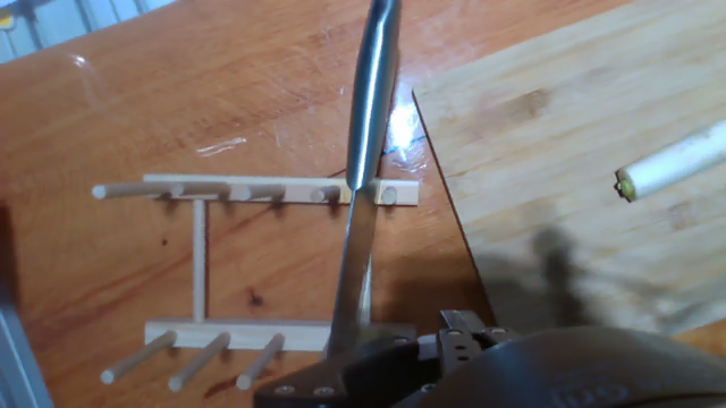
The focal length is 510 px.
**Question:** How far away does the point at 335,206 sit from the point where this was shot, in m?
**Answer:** around 0.408 meters

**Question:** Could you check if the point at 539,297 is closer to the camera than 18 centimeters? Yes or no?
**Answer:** no

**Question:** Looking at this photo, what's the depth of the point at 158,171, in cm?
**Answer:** around 41.5 centimeters

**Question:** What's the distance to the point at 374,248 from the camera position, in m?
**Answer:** around 0.409 meters

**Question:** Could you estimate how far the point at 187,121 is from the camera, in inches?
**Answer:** around 16.2 inches

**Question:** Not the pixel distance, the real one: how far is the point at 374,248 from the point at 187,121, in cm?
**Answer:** around 18.1 centimeters

